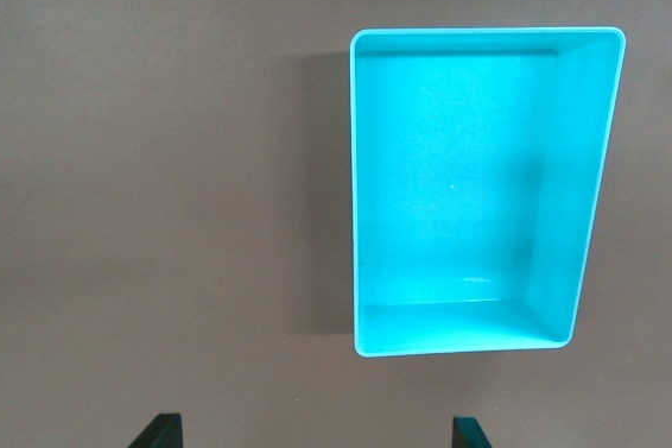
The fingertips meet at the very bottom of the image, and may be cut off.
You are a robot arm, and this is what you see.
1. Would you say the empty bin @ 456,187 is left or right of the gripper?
right
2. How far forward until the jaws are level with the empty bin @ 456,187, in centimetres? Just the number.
39.0
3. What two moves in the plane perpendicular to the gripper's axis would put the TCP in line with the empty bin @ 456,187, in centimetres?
13.8 to the right; 10.1 up
